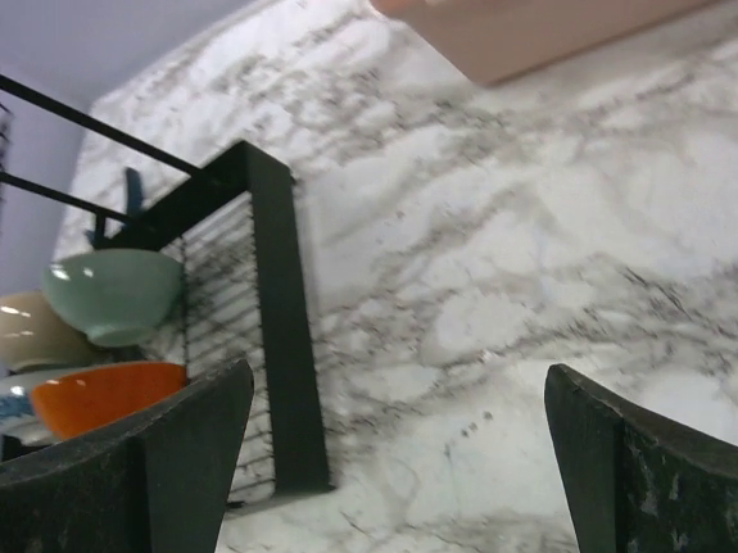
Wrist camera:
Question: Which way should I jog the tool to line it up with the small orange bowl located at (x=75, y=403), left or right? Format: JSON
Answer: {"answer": "left"}

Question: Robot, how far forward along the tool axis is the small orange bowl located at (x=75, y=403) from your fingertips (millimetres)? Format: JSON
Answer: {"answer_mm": 115}

